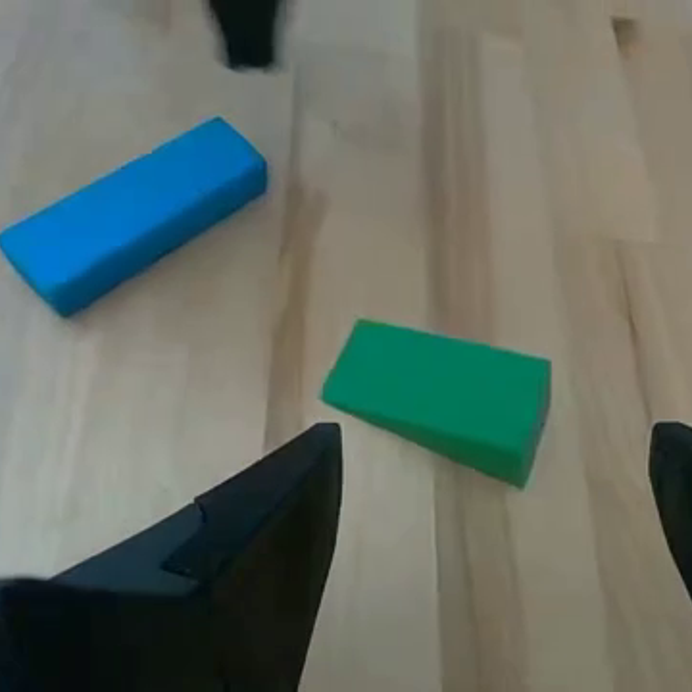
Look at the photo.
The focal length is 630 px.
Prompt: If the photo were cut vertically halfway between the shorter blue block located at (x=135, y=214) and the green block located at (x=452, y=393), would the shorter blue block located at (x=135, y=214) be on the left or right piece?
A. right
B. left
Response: B

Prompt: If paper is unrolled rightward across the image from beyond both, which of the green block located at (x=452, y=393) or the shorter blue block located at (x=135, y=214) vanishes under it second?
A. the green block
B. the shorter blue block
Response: A

